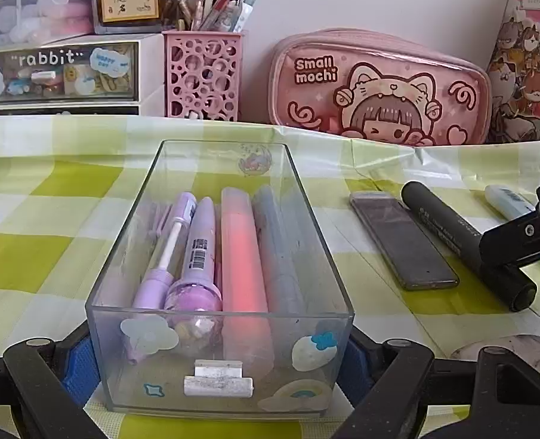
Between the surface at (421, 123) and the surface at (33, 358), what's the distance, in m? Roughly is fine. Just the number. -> 0.40
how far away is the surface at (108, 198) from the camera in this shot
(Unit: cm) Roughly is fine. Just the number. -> 28
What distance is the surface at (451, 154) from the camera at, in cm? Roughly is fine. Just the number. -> 37
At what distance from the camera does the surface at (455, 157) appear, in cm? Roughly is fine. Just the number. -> 37
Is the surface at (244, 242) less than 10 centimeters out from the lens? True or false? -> False.
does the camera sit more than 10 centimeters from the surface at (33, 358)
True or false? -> False.
